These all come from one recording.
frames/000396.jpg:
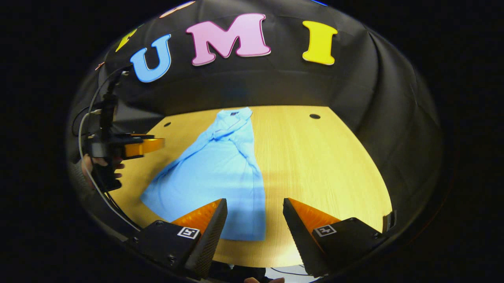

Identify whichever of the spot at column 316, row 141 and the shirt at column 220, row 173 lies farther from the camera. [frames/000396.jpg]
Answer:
The spot at column 316, row 141.
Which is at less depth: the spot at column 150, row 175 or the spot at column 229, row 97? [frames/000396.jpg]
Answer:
The spot at column 150, row 175.
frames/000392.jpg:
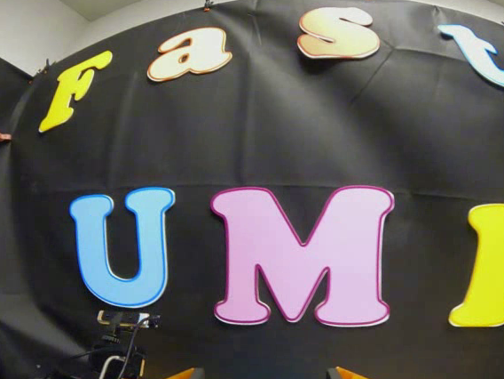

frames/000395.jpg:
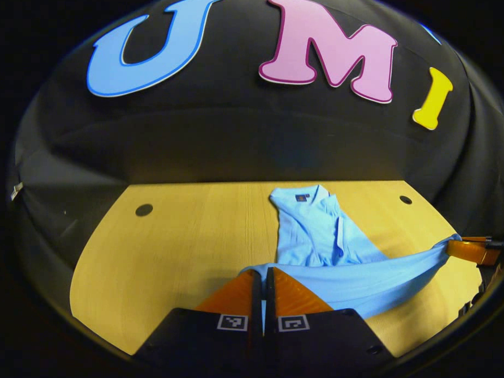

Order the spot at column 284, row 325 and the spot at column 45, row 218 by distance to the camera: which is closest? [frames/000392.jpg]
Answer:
The spot at column 284, row 325.
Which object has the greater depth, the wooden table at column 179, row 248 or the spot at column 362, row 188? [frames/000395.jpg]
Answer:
The spot at column 362, row 188.
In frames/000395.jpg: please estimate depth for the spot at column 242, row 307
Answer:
Approximately 7.8 cm.
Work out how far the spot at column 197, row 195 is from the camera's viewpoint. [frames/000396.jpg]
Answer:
Approximately 27.0 cm.
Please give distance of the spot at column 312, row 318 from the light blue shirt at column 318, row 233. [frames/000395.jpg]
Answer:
Approximately 30.4 cm.
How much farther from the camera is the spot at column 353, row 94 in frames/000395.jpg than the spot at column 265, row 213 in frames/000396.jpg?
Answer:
6.8 cm.
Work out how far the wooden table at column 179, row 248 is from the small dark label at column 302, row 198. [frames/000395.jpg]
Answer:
Approximately 34.3 cm.
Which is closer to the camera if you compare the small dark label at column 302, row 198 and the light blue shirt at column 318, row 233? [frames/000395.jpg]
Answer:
The light blue shirt.
